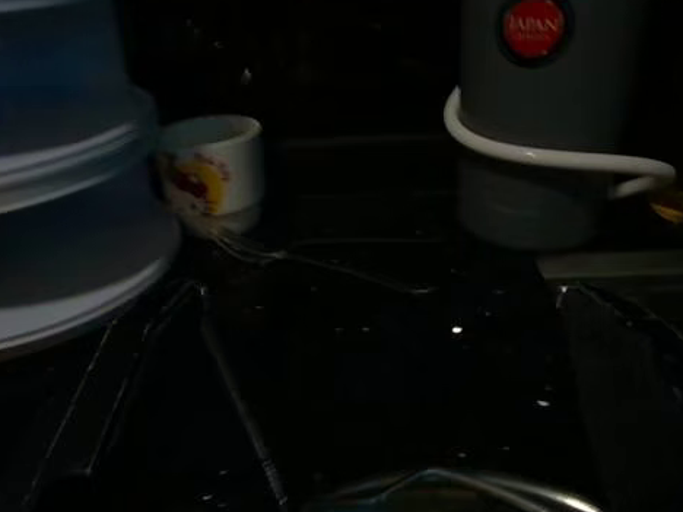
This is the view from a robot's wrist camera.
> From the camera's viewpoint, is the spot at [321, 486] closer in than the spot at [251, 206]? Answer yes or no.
Yes.
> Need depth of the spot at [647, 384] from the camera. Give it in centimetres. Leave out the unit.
7.9
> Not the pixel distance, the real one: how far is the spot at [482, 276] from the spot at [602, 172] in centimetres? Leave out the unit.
10.6
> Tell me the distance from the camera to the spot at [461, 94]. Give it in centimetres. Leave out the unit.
41.9
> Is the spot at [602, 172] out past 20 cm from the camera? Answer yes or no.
Yes.
